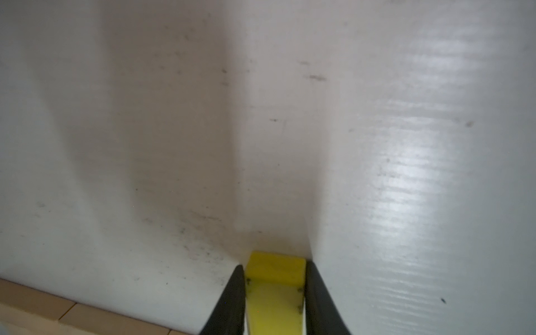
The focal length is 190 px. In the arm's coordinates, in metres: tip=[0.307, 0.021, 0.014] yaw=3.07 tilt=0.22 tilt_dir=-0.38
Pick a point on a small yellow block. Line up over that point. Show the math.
Small yellow block: at (275, 268)
Spot straight below the gripper: (272, 271)
Offset right in the image ≈ 0.002 m
Offset up in the image ≈ 0.007 m
Image right, in the arm's axes = (cos(yaw), sin(yaw)) = (cos(3.07), sin(3.07)) = (-0.997, 0.072)
Image up, in the arm's axes = (-sin(yaw), cos(yaw)) = (-0.072, -0.997)
Move = offset right · image right + offset up · image up = 0.002 · (-0.997, 0.072) + 0.007 · (-0.072, -0.997) = (-0.002, -0.007) m
New position = tip + move = (0.307, 0.021) + (-0.002, -0.007) = (0.305, 0.014) m
Length of the move = √((-0.002)² + (-0.007)²) = 0.007 m
Lined up before moving (within 0.02 m)? 0.007 < 0.02, so yes
